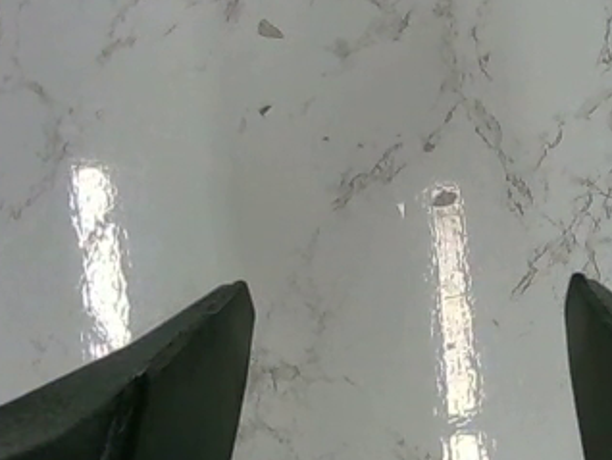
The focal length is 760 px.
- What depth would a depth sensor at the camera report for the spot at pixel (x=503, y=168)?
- About 332 millimeters
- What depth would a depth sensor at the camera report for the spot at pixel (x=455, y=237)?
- About 332 millimeters
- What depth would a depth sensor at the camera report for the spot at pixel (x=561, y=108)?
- About 332 millimeters
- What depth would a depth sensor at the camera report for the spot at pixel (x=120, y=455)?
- About 88 millimeters
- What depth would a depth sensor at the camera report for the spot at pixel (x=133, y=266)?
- About 318 millimeters
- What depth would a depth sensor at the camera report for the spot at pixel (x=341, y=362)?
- About 331 millimeters
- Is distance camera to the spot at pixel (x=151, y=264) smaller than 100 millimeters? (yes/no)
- No
